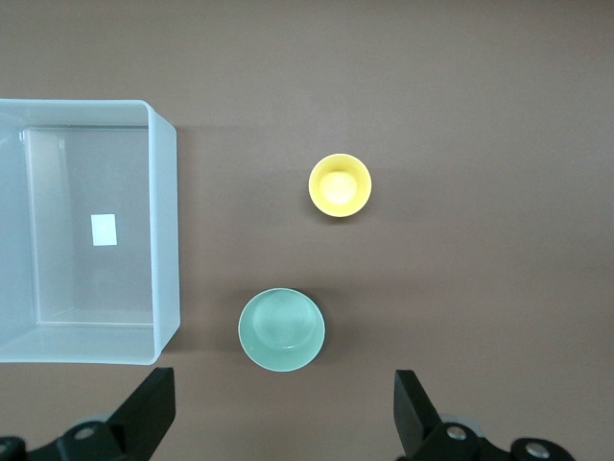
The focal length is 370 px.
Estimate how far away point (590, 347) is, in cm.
55.4
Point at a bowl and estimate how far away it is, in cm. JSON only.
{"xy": [281, 328], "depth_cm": 55.9}
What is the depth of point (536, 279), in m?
0.544
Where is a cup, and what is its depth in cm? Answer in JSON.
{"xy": [341, 185], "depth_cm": 52.8}
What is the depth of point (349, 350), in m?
0.558
